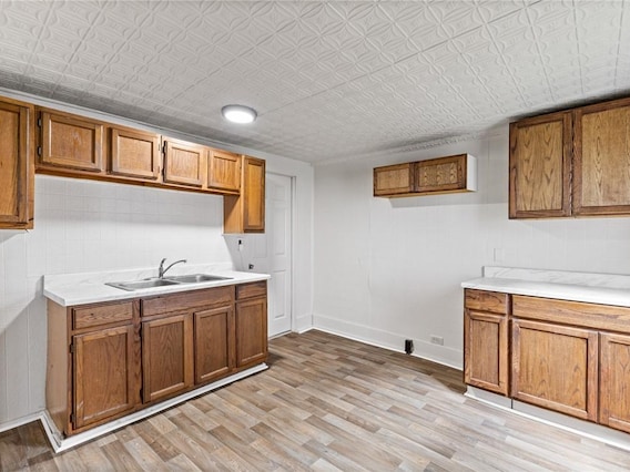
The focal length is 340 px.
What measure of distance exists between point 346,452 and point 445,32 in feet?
8.14

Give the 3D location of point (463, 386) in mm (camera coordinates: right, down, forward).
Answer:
(1332, 1357, 3127)

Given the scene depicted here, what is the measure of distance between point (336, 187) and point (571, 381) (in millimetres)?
3194

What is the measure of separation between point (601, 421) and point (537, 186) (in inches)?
66.9

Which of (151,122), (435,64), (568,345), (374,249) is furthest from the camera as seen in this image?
(374,249)

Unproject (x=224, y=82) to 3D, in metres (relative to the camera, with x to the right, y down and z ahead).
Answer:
(-0.61, -1.04, 2.28)

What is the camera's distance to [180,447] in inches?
85.1

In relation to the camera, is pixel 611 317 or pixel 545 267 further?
pixel 545 267

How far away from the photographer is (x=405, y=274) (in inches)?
159

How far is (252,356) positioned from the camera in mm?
3308

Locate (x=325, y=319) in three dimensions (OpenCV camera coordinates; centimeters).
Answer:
(14, 119, 483)

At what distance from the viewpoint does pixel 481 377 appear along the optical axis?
2.85m

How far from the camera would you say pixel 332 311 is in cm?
476

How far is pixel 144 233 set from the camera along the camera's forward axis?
3.09 metres

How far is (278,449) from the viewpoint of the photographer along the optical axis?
2178 millimetres

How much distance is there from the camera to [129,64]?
202cm

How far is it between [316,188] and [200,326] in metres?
2.75

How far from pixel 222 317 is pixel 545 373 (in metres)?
2.58

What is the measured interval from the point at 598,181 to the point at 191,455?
3.35 metres

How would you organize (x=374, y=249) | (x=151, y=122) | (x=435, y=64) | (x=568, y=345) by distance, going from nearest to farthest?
(x=435, y=64) → (x=568, y=345) → (x=151, y=122) → (x=374, y=249)

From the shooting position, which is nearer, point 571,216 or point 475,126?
point 571,216

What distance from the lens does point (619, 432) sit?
7.58ft
